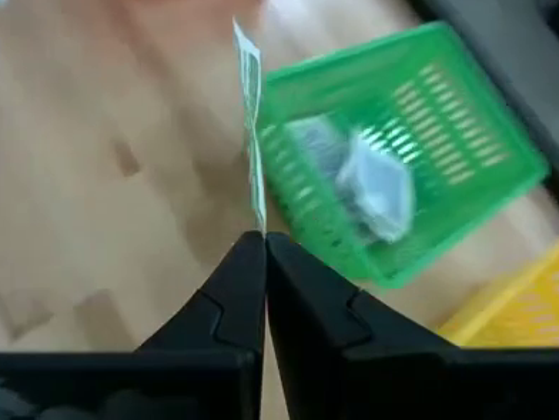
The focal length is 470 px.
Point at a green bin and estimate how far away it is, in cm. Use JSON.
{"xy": [401, 87], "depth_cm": 31.5}
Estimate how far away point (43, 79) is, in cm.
24.1
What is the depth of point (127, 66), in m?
0.262
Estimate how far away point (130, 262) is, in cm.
21.9
